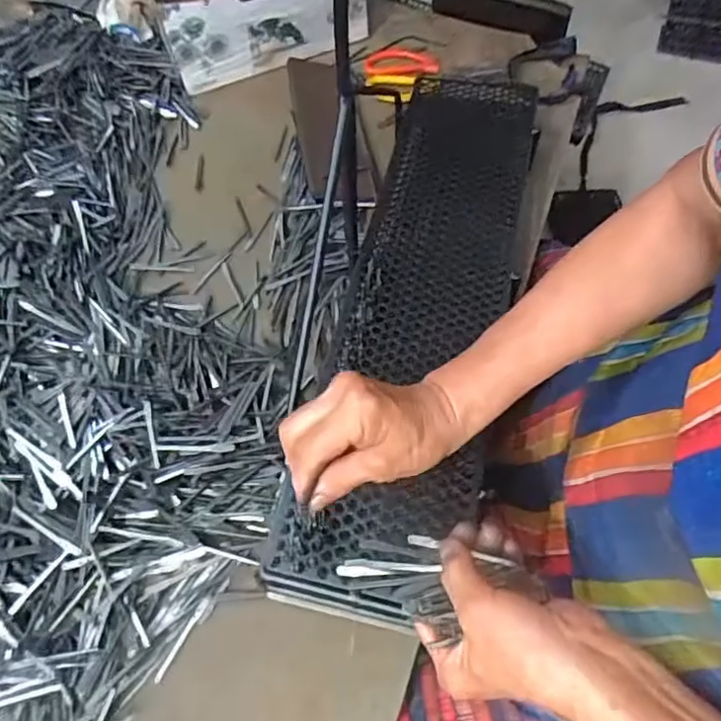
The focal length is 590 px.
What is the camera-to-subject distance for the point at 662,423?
34.7 cm

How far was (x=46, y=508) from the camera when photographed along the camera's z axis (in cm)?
48.8

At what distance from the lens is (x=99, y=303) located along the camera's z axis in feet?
2.018

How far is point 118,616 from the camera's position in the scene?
1.486 ft

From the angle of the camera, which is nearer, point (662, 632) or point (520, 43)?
point (662, 632)

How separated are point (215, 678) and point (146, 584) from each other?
90 mm

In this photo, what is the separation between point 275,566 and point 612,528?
0.230m

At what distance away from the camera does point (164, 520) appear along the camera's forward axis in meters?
0.491

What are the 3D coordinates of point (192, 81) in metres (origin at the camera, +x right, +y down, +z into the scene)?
(-0.228, -0.377, 0.799)

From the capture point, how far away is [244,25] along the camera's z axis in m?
0.761

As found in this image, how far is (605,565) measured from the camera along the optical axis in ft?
1.228

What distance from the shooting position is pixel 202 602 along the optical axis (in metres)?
0.466

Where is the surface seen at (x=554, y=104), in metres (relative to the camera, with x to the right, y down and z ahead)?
(0.244, -0.323, 0.745)

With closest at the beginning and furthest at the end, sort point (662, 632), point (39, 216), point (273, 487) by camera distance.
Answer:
1. point (662, 632)
2. point (273, 487)
3. point (39, 216)

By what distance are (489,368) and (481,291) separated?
17.4 cm

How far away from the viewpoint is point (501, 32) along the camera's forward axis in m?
0.836

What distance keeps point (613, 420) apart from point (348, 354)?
21.4cm

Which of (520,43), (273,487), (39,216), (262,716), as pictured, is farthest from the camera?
(520,43)

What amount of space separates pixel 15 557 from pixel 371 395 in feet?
1.089

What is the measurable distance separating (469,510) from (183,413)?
10.35 inches

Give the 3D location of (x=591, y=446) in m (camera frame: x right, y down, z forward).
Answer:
(0.161, 0.060, 0.412)

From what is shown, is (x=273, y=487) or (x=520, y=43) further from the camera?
(x=520, y=43)

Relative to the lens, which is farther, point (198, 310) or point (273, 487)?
point (198, 310)
